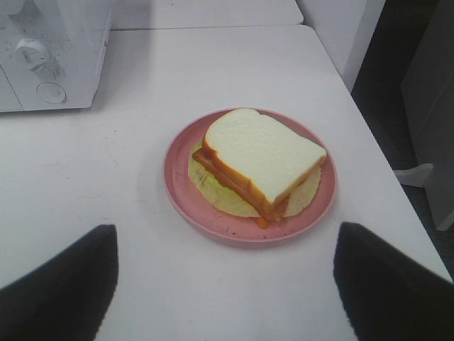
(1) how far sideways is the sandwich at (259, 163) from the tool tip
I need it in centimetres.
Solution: right: 4.2 centimeters
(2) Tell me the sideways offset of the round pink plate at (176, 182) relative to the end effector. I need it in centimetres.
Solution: left: 5.5 centimeters
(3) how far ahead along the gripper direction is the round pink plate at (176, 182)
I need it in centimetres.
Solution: 29.3 centimeters
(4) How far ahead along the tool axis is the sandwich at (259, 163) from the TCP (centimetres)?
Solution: 26.9 centimeters
